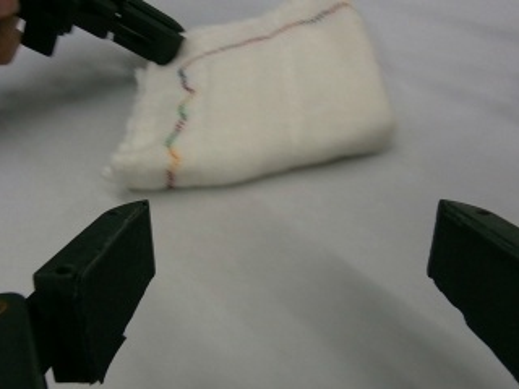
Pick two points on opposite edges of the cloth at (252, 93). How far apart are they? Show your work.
Actual size ≈ 14.0 cm
Opposite edges: (130, 120), (376, 66)
Apparent size = √((376 − 130)² + (120 − 66)²) = 252 px
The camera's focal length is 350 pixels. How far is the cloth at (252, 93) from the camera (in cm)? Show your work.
Distance = focal length × actual size / apparent size = 350 × 14.0 / 252 = 19.4 cm
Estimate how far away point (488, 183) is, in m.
0.15
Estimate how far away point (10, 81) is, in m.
0.28
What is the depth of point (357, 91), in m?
0.18
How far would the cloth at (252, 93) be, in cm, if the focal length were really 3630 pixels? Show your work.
Distance = focal length × actual size / apparent size = 3630 × 14.0 / 252 = 201.7 cm
